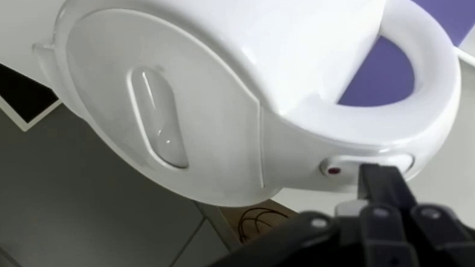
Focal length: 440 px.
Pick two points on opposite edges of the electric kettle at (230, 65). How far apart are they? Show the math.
Actual size ~ 20.2 cm
Edge pixels: (42, 65), (458, 65)
Size in pixels = 458 - 42 = 416 px
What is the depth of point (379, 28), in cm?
26.4
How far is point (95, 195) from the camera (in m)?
1.47
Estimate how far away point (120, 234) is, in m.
1.56
